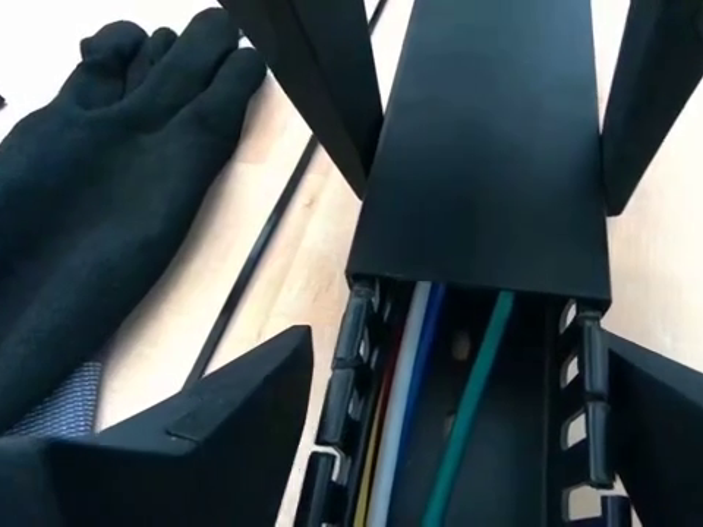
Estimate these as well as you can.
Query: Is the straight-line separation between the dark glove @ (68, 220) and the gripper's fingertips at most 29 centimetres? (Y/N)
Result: Y
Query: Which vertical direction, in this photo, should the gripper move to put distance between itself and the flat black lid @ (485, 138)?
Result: down
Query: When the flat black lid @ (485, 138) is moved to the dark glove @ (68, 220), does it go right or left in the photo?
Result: left
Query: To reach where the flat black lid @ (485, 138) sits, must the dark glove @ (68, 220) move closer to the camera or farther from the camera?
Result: closer
